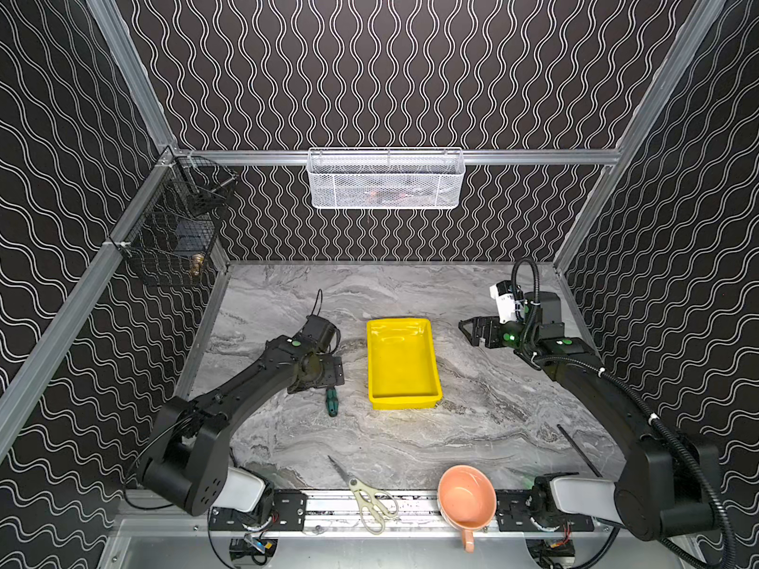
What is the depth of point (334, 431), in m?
0.868
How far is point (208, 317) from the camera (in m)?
1.132
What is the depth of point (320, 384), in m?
0.788
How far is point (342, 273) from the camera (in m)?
1.207
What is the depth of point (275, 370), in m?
0.566
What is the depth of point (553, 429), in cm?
87.4
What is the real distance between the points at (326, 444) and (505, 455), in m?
0.425
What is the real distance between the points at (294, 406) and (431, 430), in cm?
35.2
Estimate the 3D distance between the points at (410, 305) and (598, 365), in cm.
61.2
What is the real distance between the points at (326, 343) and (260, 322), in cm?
42.5
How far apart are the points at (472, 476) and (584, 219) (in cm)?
82.6
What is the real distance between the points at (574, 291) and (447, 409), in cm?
65.1
